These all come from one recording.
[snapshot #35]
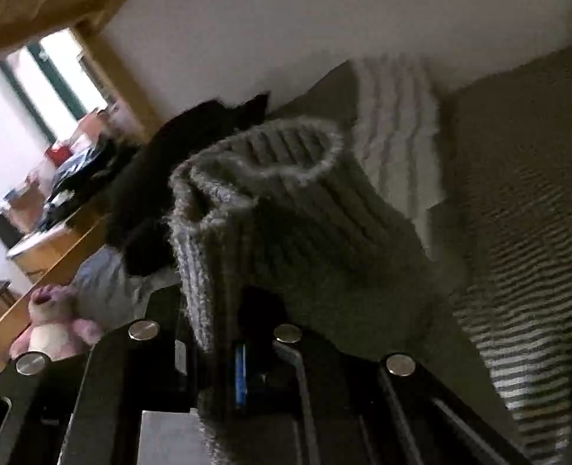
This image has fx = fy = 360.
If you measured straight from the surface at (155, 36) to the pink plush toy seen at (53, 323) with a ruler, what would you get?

1.050 m.

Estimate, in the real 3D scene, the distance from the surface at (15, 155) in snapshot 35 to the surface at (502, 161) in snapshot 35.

2.491 m.

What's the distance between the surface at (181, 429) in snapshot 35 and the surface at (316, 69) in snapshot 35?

1.000 m.

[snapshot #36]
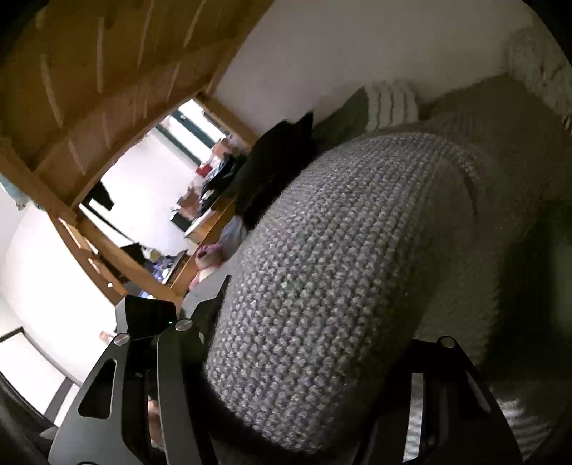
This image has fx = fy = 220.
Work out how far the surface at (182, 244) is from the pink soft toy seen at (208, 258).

1.419 m.

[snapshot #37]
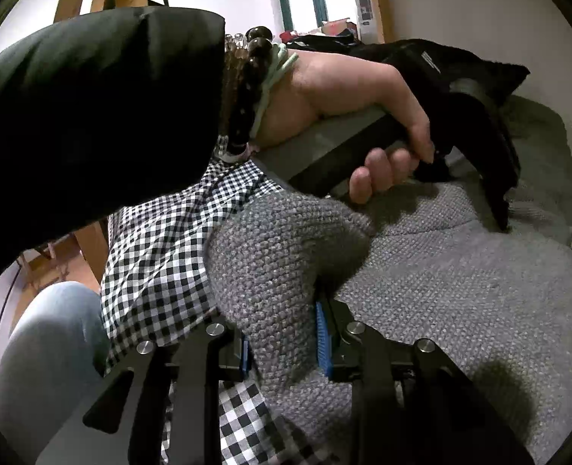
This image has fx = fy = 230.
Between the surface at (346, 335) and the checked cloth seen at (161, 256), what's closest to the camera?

The surface at (346, 335).

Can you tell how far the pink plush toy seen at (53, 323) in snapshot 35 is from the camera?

0.808 m.

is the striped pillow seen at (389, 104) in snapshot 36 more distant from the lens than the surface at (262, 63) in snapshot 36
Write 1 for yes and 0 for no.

0

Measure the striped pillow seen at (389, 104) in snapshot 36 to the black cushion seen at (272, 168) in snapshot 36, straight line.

0.539 m.

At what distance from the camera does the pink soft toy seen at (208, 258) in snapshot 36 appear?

1.033 m.

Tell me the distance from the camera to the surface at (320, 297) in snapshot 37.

0.105 m.

